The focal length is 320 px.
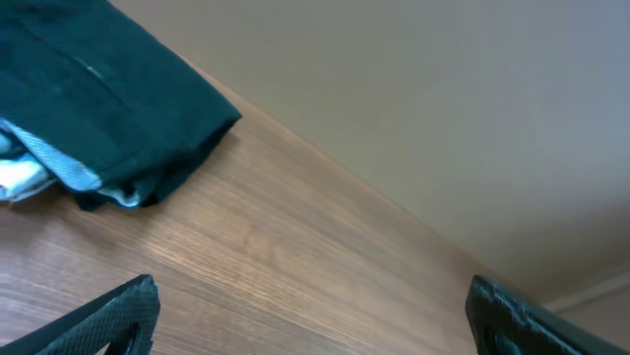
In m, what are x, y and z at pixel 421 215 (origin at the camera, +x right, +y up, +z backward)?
(0.249, -0.087, -0.748)

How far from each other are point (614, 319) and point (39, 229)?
1141mm

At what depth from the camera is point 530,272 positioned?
0.851 metres

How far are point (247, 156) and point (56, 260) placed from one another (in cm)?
27.8

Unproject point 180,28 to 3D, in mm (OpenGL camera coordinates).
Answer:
(-225, 250, -529)

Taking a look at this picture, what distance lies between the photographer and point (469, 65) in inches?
21.35

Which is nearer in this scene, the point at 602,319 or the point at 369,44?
the point at 369,44

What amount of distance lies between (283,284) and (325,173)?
0.284 meters

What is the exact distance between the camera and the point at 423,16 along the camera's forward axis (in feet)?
1.646

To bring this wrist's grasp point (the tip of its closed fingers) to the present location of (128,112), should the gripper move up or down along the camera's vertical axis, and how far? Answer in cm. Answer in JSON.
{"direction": "up", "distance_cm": 9.3}

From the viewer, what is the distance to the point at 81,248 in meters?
0.249

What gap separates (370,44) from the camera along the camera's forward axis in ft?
1.741

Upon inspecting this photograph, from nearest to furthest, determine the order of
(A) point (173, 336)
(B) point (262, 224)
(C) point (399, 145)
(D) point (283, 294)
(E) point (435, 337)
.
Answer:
(A) point (173, 336) → (D) point (283, 294) → (B) point (262, 224) → (E) point (435, 337) → (C) point (399, 145)

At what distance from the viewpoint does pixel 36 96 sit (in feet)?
0.773

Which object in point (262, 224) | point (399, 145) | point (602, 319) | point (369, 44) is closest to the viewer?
point (262, 224)

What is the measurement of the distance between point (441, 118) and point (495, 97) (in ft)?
0.322

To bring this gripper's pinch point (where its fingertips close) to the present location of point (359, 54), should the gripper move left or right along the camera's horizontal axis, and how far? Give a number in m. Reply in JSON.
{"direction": "right", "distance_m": 0.076}

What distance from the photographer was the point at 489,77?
55.2 centimetres

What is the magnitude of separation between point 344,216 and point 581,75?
1.548 ft

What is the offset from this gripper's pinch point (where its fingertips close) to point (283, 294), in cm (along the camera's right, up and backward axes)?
(-3.5, -9.3, -25.5)

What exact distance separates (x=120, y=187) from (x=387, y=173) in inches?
20.86

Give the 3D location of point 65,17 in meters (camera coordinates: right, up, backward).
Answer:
(-0.251, 0.161, -0.317)

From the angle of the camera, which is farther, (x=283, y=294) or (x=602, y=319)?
(x=602, y=319)

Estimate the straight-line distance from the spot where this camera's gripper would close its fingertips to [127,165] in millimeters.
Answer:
218

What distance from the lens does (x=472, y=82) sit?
0.559 m

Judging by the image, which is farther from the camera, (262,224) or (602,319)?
(602,319)

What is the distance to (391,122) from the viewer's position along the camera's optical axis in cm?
61.3
